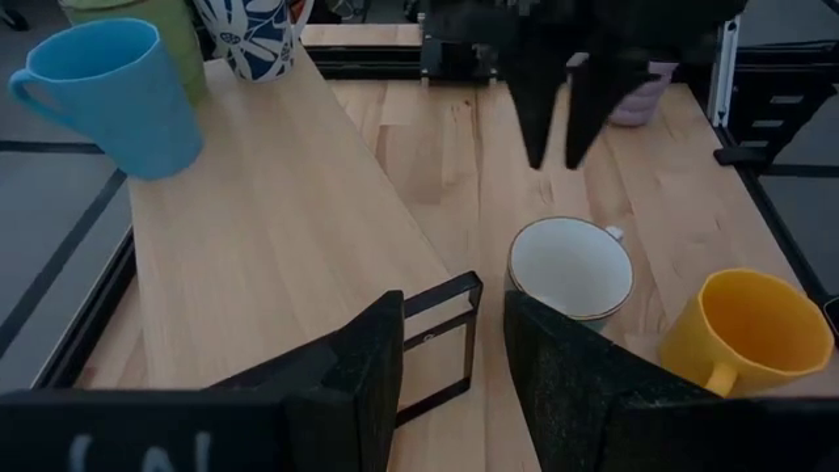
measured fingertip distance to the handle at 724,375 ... 29.2cm.
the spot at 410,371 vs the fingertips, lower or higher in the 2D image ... Lower.
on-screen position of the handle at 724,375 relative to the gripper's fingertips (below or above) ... Below.
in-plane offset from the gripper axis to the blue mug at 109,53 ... 25.8cm left, then 8.1cm up.
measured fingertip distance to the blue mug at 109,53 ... 37.9cm.
